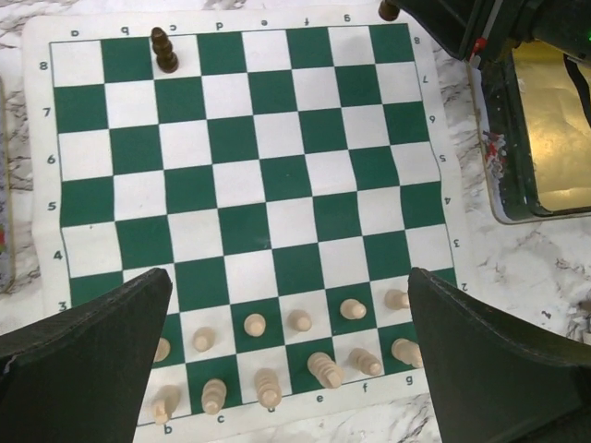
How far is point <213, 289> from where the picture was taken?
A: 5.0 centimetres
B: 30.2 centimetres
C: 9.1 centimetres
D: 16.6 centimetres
B
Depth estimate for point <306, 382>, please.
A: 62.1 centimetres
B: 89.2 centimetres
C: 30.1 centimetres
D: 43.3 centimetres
C
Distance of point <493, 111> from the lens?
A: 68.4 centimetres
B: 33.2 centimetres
B
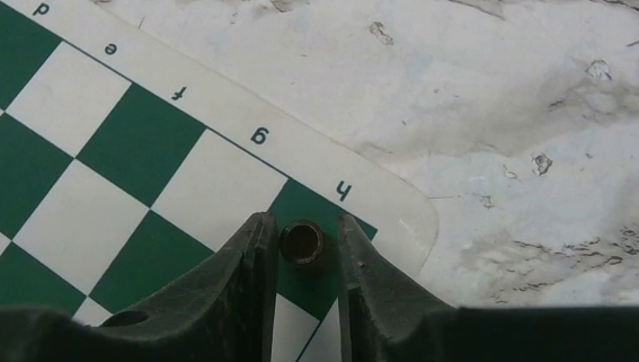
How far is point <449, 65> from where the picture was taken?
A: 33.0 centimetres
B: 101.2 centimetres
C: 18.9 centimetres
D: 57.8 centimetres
C
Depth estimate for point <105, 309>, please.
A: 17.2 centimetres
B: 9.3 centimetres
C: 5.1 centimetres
A
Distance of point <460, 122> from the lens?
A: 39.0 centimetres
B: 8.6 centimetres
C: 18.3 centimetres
C
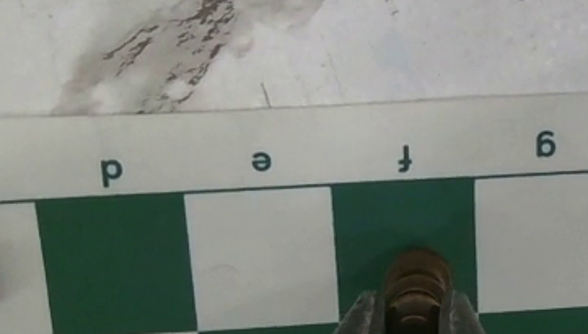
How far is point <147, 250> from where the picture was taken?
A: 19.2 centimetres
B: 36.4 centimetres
A
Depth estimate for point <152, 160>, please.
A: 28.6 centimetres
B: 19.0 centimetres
B
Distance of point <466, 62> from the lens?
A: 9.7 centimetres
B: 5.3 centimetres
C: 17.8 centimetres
C
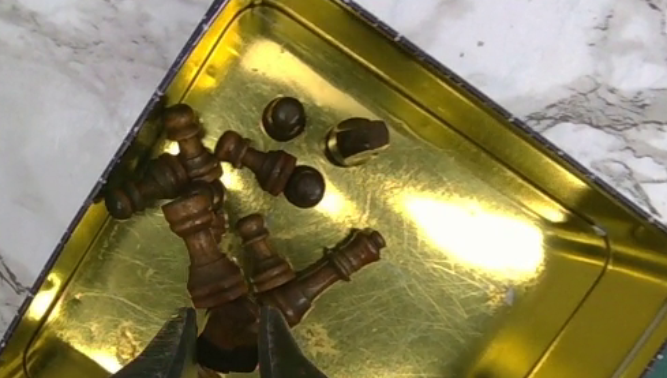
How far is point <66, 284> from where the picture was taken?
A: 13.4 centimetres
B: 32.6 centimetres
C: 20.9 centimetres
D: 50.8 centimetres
C
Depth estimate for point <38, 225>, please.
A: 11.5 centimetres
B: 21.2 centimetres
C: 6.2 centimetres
B
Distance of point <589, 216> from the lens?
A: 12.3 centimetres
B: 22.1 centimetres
B
